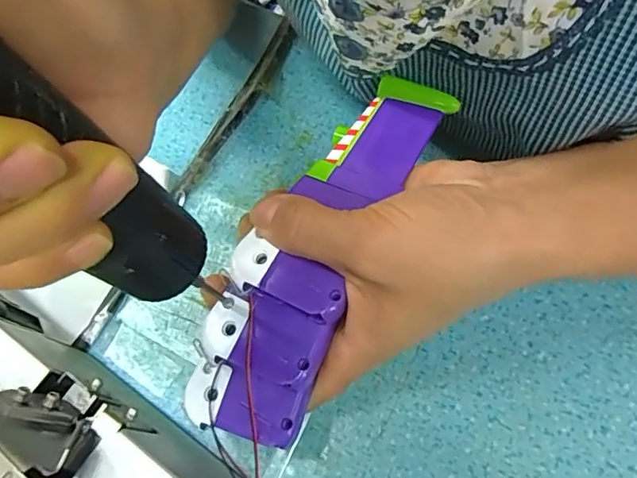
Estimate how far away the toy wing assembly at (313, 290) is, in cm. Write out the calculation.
Endpoints: (398, 79), (224, 431)
Actual size ≈ 16.3 cm
Size in pixels = sqrt((398 - 224)^2 + (431 - 79)^2) = 393 px
Focal length ≈ 530 px
Depth = focal length * actual size / size in pixels = 530 * 16.3 / 393 = 22.0 cm
